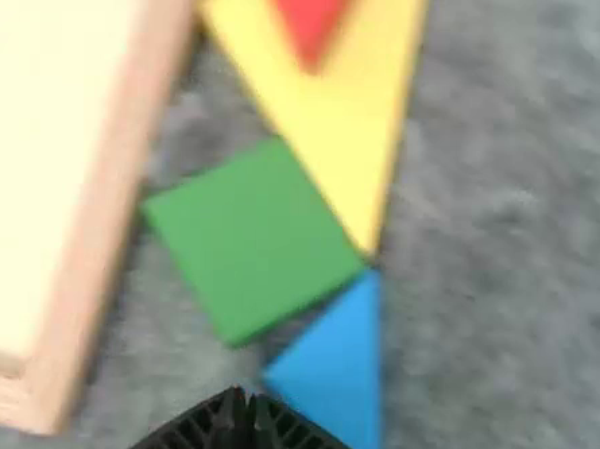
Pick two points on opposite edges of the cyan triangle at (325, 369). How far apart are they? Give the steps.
Actual size ≈ 2.5 cm
Opposite edges: (264, 371), (379, 368)
Size in pixels = √((379 - 264)² + (371 - 368)²) = 115 px
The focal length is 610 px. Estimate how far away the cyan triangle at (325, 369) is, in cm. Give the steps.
Depth = focal length × actual size / size in pixels = 610 × 2.5 / 115 = 13.3 cm
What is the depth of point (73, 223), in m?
0.134
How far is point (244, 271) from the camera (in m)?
0.130
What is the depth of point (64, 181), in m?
0.136
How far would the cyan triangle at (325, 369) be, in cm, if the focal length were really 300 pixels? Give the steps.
Depth = focal length × actual size / size in pixels = 300 × 2.5 / 115 = 6.5 cm
